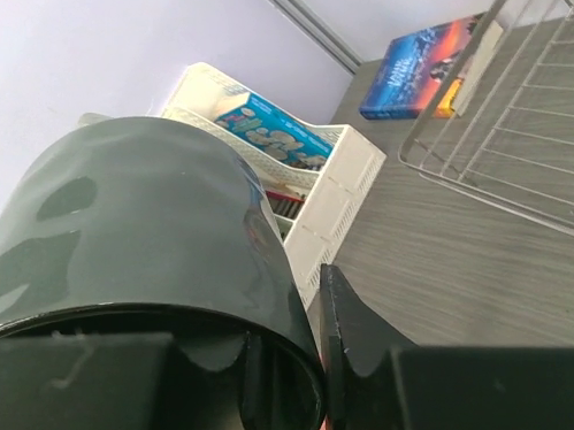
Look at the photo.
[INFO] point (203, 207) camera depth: 10.6 centimetres
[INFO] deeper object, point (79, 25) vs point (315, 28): point (315, 28)
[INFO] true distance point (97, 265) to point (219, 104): 72.6 centimetres
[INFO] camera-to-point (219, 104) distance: 77.7 centimetres
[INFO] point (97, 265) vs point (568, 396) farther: point (97, 265)
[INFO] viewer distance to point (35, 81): 68.3 centimetres
